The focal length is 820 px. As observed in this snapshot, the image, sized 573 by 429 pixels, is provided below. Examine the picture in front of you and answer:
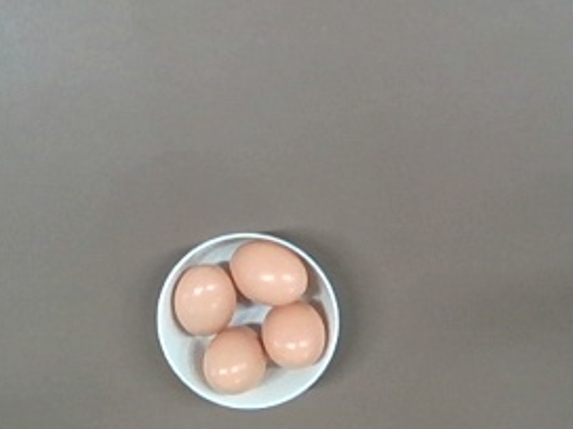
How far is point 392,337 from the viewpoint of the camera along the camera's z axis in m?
0.582

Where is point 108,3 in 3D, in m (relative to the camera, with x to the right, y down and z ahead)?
(-0.120, -0.143, 0.546)

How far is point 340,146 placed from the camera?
558 millimetres

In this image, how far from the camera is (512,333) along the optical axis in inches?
22.76

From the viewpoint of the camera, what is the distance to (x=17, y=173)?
57.0cm

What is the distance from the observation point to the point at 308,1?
54.0cm

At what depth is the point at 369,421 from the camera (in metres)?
0.594

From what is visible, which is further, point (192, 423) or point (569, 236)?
point (192, 423)

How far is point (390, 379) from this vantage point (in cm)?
58.8

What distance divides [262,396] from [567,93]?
289mm

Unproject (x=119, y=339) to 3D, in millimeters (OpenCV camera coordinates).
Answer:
(-120, 89, 590)

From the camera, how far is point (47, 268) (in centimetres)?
58.2

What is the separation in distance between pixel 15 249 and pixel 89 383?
11.1 cm

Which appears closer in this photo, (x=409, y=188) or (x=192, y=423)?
(x=409, y=188)

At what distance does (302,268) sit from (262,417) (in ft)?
0.430

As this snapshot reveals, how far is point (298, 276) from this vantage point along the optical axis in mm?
531

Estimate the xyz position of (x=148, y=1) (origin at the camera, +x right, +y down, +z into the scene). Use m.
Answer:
(-0.093, -0.144, 0.544)

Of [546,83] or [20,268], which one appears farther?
[20,268]

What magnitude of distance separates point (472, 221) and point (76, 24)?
0.303 meters

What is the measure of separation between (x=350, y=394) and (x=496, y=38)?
0.883 ft

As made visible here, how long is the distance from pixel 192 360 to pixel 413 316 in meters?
0.157
